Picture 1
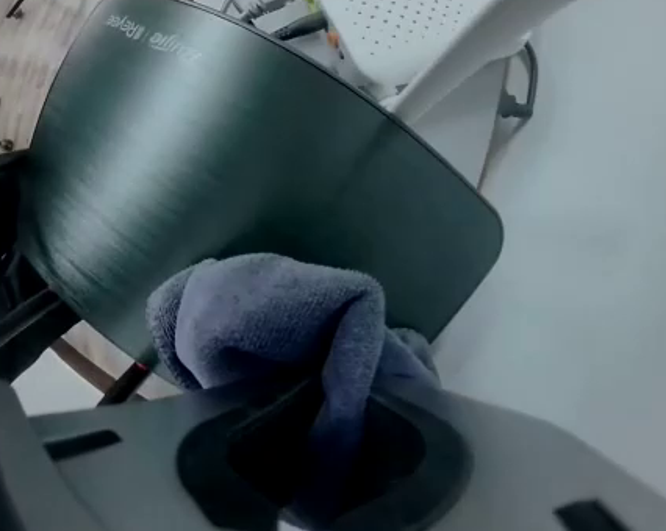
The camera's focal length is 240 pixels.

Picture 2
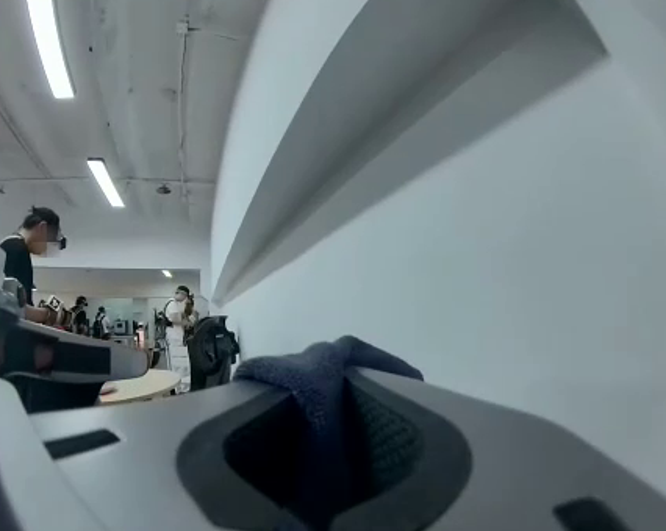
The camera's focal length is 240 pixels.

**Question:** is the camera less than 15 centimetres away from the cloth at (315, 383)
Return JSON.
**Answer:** {"result": true}

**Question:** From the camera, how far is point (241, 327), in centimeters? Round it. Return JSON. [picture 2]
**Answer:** {"result_cm": 189}

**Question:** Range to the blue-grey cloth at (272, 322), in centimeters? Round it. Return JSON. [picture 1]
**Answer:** {"result_cm": 9}

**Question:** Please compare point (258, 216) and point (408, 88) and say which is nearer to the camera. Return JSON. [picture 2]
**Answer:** {"result": "point (408, 88)"}

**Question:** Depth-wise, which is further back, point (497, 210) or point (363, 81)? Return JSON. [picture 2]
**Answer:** {"result": "point (363, 81)"}

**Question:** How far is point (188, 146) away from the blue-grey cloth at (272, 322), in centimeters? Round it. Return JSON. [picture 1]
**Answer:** {"result_cm": 8}

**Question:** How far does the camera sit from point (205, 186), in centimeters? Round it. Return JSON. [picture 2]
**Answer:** {"result_cm": 297}

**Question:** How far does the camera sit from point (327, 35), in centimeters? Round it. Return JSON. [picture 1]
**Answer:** {"result_cm": 9}

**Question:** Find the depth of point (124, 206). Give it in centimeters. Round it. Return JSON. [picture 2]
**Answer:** {"result_cm": 305}

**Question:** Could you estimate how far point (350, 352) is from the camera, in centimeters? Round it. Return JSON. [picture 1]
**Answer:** {"result_cm": 8}

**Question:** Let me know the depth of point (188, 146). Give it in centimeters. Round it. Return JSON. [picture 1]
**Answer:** {"result_cm": 8}

